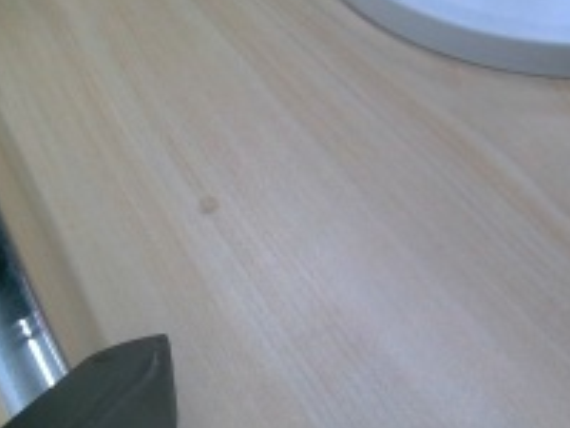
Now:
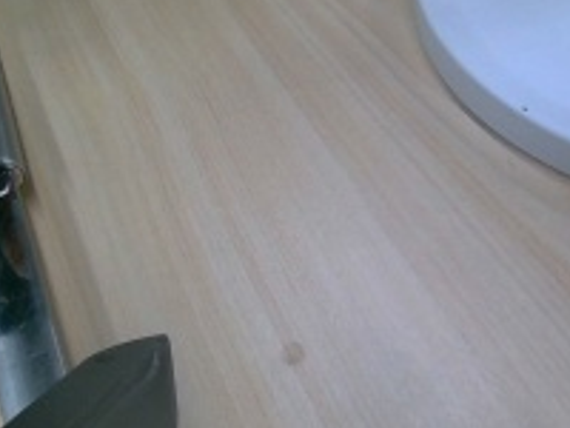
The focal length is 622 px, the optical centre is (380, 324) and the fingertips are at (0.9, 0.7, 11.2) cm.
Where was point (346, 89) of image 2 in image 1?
[247, 0]
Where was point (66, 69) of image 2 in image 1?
out of view
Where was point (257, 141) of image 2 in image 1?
[170, 46]
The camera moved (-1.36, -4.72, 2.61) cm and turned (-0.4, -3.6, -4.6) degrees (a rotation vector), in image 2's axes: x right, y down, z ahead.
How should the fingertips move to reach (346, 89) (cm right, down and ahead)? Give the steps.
Match in image 1: (247, 0)
Lens distortion: small
Without the rotation = (247, 0) rotated by (0.4, 3.6, 4.6) degrees = (313, -10)
Shift in y = -10 - 89 = -99 px
Pixels from centre = -10 - 324 = -334 px
Depth = (focal length × move down - pixels from centre × move ahead) / shift = (622 × (-4.72) - (-334) × 2.61) / (-99) = (-2935.84 - (-871.74)) / (-99) = -2064.1 / (-99) = 20.8 cm
Right of the camera = (x - centre x) × depth / focal length = (346 - 380) × 20.8 / 622 = -1.1 cm
Down from the camera = (y - centre y) × depth / focal length = (89 - 324) × 20.8 / 622 = -7.9 cm
Offset = (right, down, depth) - fingertips = (-1.1, -7.9, 20.8) - (0.9, 0.7, 11.2) = (-2.0, -8.6, 9.6) cm
If I closed now, would that point be between the fingertips? no
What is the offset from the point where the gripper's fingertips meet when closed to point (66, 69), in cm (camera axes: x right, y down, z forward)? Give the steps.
Match in image 1: out of view, so can't triangulate
Estimated depth ≈ 21.8 cm
Right of the camera = (x - centre x) × depth / focal length = (66 - 380) × 21.8 / 622 = -11.0 cm
Down from the camera = (y - centre y) × depth / focal length = (69 - 324) × 21.8 / 622 = -8.9 cm
Offset = (right, down, depth) - fingertips = (-11.0, -8.9, 21.8) - (0.9, 0.7, 11.2) = (-11.9, -9.6, 10.6) cm
If I closed now, would that point be between the fingertips? no
